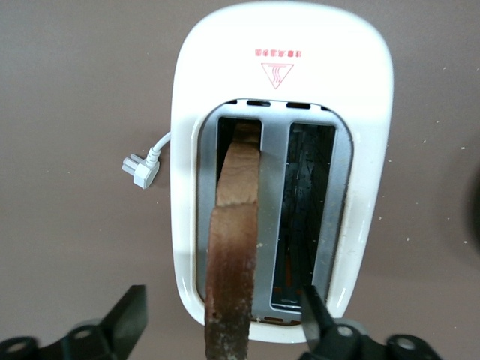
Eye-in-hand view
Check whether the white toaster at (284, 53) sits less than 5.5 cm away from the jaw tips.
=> nope
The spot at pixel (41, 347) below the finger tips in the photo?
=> yep
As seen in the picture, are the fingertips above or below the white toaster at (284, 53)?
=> below
